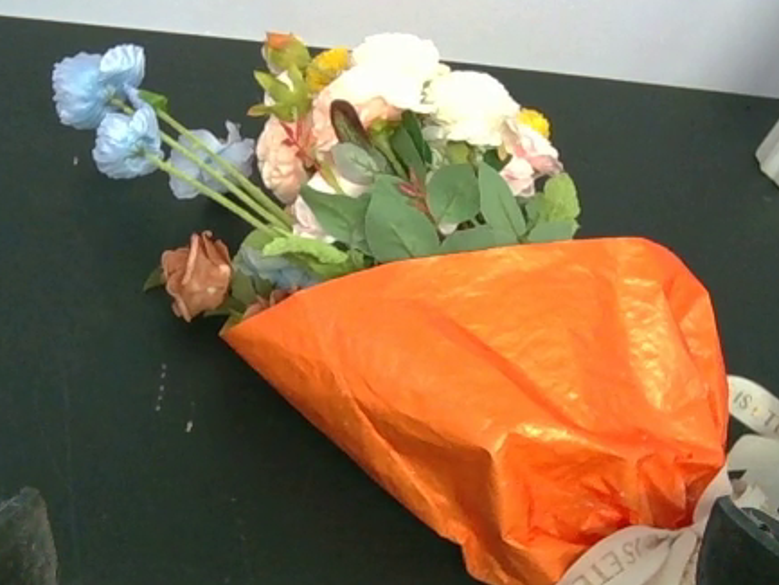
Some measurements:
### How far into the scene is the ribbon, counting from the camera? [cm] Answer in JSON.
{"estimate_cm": 30.3}

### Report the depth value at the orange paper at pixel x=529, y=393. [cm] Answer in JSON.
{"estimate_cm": 32.3}

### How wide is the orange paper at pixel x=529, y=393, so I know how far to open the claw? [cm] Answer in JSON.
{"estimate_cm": 15.0}

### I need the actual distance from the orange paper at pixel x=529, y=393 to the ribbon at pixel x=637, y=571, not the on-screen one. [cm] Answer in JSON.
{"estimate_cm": 8.9}

